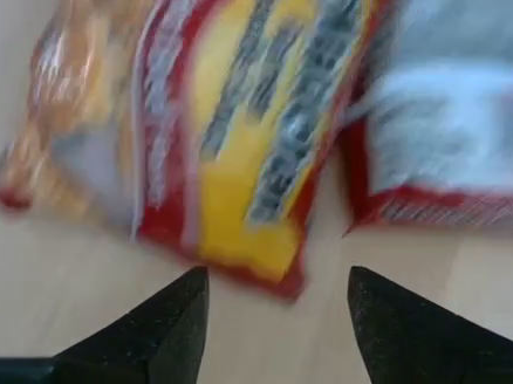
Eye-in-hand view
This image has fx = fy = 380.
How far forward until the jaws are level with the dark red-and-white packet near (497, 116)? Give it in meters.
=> 0.051 meters.
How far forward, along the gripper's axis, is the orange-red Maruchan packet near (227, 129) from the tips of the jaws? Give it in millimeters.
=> 28 millimeters.
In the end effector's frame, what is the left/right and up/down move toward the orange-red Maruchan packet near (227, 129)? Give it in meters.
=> Left: 0.015 meters; up: 0.039 meters.
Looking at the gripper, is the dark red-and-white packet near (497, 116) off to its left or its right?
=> Right.
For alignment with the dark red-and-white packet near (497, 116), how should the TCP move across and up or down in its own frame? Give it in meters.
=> Right: 0.087 meters; up: 0.041 meters.
